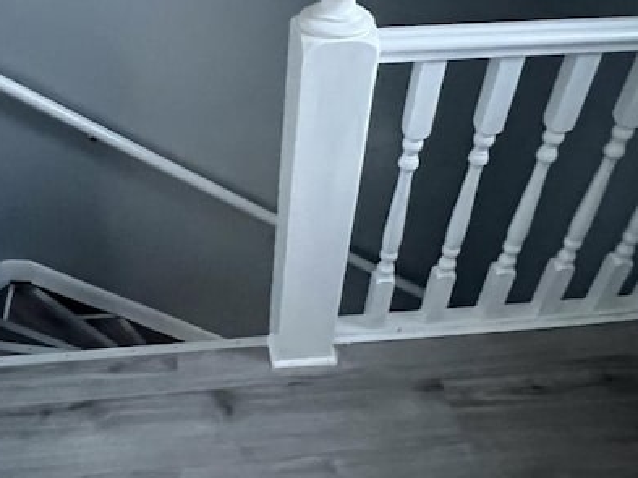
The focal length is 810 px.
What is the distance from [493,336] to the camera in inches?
75.5

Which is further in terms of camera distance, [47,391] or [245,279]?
[245,279]

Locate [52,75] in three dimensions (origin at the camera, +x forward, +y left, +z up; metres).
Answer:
(2.19, 0.74, 0.45)

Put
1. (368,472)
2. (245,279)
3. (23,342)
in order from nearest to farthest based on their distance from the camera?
(368,472), (23,342), (245,279)

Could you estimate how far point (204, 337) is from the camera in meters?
3.08

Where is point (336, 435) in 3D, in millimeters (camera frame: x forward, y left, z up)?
(1687, -35, -410)

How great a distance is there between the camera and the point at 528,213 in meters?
1.76

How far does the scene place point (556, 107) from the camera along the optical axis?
1572 mm

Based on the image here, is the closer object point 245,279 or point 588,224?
point 588,224

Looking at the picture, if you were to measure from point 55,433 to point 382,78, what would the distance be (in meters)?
1.39

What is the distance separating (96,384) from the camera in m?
1.72

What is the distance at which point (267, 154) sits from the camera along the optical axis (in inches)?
100

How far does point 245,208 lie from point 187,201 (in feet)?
0.68

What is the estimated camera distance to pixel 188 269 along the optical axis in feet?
9.30

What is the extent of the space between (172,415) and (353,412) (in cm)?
39

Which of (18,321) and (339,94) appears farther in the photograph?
(18,321)

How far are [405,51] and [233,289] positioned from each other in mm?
1728

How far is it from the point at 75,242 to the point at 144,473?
1225mm

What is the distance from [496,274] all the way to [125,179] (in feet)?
4.01

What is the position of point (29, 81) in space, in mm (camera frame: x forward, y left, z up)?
(2174, 797, 434)

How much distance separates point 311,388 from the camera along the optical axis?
1765 mm

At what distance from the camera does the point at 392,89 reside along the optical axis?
2.45m

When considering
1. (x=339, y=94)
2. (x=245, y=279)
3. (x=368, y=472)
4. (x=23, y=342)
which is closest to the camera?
(x=339, y=94)
